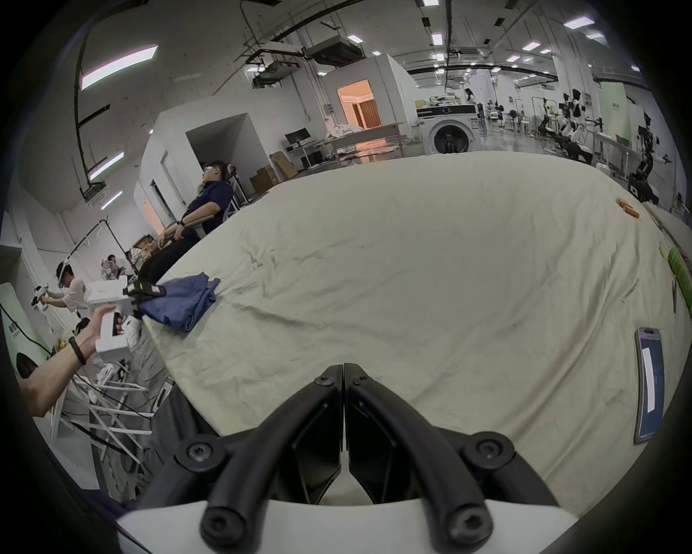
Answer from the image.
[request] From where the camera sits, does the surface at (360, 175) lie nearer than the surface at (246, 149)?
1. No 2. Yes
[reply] 2
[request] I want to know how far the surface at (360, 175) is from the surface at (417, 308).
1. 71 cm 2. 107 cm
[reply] 1
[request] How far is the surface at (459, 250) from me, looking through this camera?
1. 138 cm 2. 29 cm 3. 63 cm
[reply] 2
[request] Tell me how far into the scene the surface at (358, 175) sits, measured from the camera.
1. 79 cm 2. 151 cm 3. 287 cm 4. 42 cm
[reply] 1
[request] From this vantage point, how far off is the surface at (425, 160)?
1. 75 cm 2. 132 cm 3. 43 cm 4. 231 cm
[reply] 1
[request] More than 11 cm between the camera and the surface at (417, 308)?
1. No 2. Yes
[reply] 2
